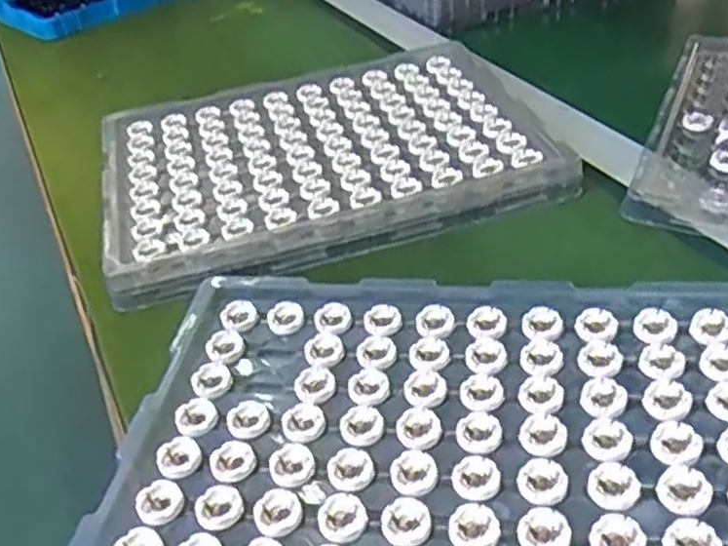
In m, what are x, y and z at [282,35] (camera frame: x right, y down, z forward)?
(-0.107, -0.311, 1.014)

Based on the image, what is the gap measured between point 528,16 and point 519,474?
670 millimetres

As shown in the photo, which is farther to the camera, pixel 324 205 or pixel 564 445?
pixel 324 205

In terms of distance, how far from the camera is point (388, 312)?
0.478 metres

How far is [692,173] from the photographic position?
578 mm

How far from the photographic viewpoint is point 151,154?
0.655m

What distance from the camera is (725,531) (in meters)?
0.343

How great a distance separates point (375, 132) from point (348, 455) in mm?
317

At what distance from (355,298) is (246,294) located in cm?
7.2

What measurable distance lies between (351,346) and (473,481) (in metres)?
0.119

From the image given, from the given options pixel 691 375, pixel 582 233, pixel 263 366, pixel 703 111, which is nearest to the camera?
pixel 691 375

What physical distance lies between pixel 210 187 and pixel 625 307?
0.318 meters

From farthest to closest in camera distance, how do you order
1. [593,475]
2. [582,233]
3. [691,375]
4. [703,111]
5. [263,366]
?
[703,111], [582,233], [263,366], [691,375], [593,475]

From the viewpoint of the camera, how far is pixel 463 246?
539 millimetres

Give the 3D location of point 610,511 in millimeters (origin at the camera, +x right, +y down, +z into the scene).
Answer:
(113, 110, 357)

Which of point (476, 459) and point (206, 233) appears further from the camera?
point (206, 233)

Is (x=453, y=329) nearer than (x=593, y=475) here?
No

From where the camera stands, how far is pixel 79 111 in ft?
2.651

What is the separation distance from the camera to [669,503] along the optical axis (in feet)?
1.174

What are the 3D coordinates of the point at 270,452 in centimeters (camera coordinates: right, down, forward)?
(-4.9, 9.5, 40.8)

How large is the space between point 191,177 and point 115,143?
3.41 inches

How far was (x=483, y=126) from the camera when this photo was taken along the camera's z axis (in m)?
0.626

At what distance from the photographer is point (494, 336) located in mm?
454
